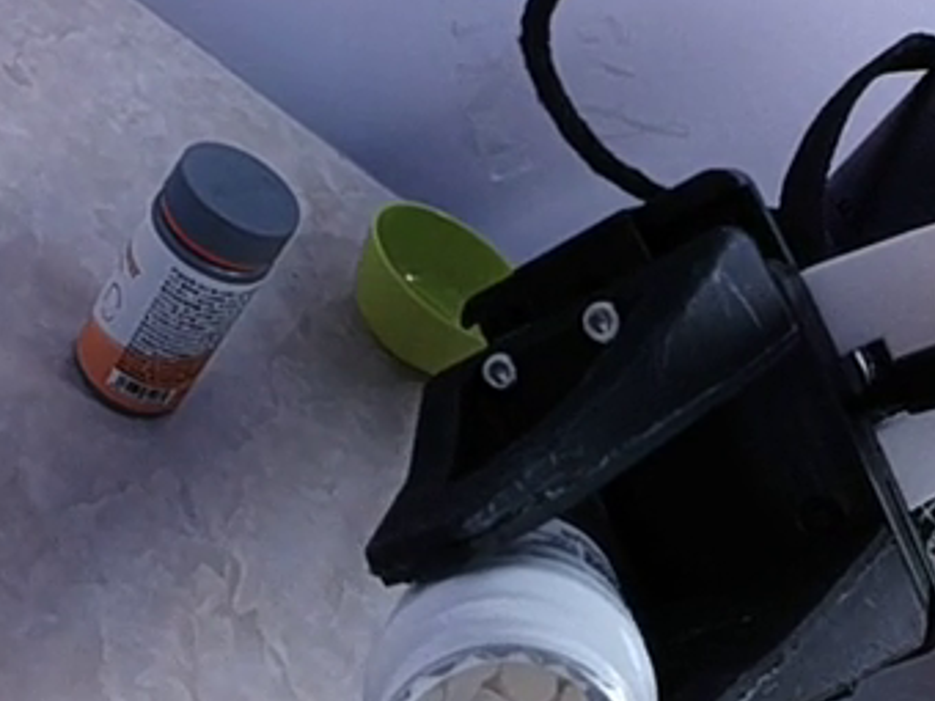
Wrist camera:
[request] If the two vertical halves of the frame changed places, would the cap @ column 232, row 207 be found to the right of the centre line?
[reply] yes
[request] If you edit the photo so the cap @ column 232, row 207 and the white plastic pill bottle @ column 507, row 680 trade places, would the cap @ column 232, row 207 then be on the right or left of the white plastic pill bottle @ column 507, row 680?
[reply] right
